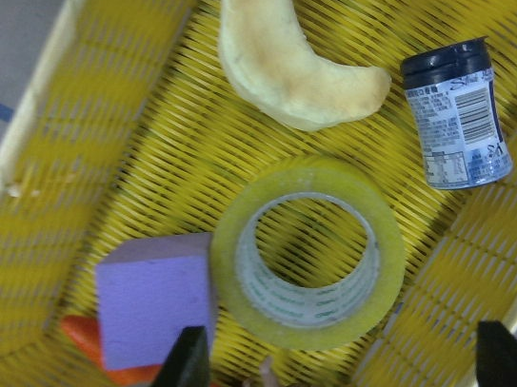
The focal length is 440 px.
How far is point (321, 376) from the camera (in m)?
0.315
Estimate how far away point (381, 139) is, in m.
0.285
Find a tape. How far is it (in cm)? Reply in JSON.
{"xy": [290, 316], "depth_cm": 26.0}
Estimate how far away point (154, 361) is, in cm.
24.4
